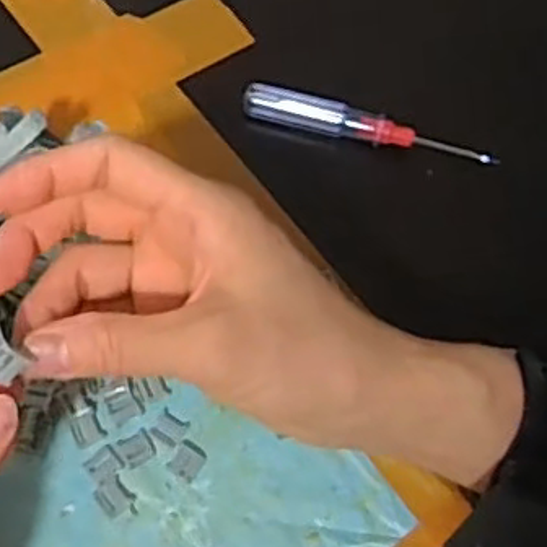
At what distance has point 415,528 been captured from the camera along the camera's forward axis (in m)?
0.374

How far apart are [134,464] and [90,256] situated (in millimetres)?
91

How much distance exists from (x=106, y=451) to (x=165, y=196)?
0.394 ft

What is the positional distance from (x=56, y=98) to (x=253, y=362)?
21.3 cm

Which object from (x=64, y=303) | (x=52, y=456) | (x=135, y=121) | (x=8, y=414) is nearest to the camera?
(x=8, y=414)

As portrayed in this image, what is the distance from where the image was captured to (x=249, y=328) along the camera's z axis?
11.66 inches

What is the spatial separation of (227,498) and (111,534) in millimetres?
45

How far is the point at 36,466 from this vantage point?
1.228 ft

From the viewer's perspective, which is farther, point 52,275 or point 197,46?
point 197,46

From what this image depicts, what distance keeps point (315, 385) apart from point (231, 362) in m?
0.028

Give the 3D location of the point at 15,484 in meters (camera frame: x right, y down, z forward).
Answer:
(-0.098, 0.080, 0.370)

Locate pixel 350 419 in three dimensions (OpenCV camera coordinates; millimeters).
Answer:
(25, 48, 317)

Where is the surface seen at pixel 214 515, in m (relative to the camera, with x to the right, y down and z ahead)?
(-0.023, 0.092, 0.372)

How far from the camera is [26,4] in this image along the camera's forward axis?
18.54 inches

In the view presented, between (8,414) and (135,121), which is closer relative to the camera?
(8,414)

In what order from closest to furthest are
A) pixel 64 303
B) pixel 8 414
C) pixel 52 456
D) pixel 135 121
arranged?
pixel 8 414
pixel 64 303
pixel 52 456
pixel 135 121

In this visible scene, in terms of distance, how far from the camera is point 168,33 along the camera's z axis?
18.33 inches

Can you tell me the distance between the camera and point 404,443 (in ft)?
1.058

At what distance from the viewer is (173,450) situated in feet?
1.249

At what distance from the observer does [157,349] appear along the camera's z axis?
297mm

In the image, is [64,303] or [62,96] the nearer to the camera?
[64,303]

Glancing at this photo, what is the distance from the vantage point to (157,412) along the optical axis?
386 millimetres

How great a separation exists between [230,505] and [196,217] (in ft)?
0.414
